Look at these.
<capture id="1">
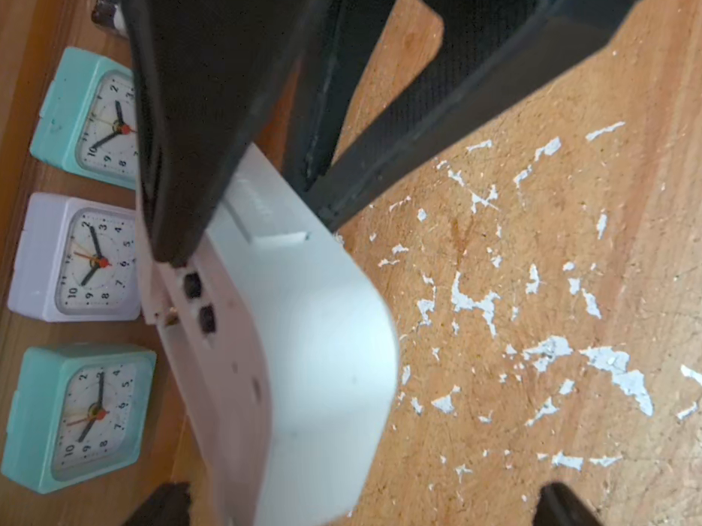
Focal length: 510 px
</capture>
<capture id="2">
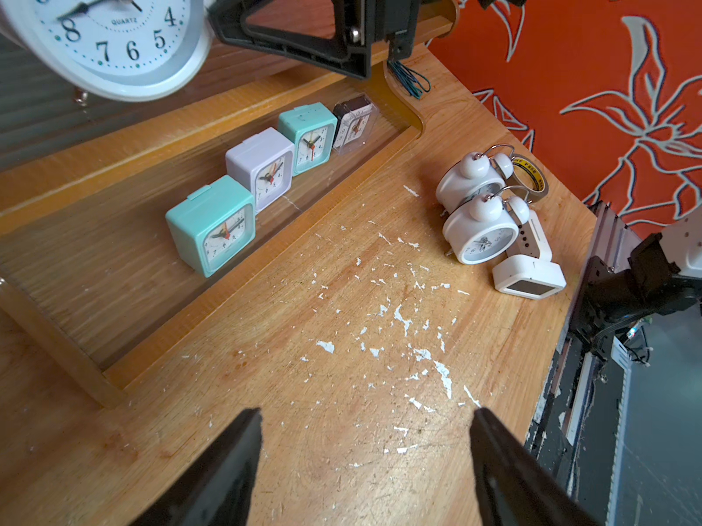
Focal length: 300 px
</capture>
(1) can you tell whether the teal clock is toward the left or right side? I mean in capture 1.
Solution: Left
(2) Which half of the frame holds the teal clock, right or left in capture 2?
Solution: Left
